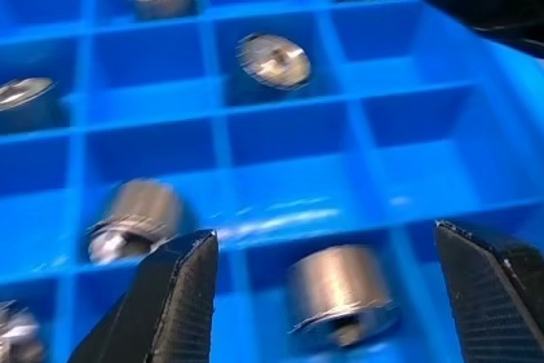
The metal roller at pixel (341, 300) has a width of 3 cm.
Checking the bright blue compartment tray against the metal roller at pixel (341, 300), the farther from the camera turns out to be the bright blue compartment tray.
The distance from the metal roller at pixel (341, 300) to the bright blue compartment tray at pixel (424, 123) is 9 cm.
